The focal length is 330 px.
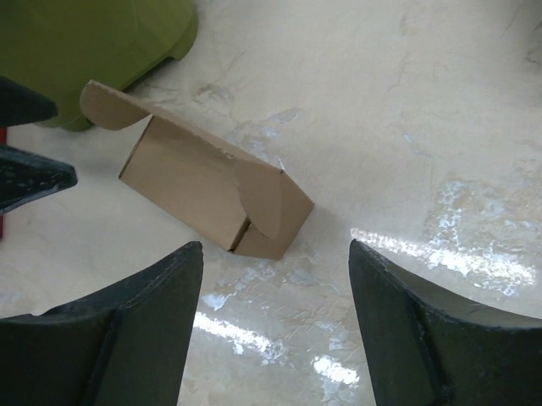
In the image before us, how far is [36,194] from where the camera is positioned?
0.600 feet

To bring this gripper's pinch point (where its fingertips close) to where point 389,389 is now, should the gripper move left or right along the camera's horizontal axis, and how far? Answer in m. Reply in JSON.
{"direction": "right", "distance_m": 0.034}

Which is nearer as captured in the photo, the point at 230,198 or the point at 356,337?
the point at 230,198

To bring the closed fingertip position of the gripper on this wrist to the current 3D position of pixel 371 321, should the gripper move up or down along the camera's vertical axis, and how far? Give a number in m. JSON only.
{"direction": "down", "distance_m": 0.021}

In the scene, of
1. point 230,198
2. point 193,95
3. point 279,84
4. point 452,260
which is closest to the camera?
point 230,198

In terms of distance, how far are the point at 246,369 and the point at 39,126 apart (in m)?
0.363

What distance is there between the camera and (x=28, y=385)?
0.165 ft

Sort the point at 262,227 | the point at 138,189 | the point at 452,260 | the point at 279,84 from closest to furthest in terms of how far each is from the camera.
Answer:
the point at 262,227, the point at 138,189, the point at 452,260, the point at 279,84

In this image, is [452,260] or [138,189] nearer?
[138,189]

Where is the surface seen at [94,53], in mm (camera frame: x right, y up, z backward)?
(-172, 145, -310)

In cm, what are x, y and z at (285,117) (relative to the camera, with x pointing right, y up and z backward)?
(0.8, 8.9, -32.7)

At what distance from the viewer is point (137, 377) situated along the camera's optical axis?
8.0 centimetres

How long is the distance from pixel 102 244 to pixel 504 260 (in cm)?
37.6

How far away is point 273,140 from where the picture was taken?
1.067ft

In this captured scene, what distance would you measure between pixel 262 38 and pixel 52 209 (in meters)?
0.310

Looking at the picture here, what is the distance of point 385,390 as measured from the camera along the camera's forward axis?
0.323ft

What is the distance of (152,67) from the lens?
366 mm

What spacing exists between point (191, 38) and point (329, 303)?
319 millimetres

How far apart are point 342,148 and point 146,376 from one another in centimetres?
25.7

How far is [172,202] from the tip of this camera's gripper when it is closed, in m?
0.102

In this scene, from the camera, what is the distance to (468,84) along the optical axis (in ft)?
0.937

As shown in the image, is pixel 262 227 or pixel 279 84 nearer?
pixel 262 227

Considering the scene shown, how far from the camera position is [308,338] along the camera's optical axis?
0.277 metres

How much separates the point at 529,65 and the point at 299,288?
27.0 centimetres

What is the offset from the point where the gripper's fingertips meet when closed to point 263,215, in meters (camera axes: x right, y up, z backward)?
(-0.006, 0.014, -0.036)

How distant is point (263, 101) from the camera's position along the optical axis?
33.8 centimetres

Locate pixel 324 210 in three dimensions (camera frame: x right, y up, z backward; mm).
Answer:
(42, -2, -297)
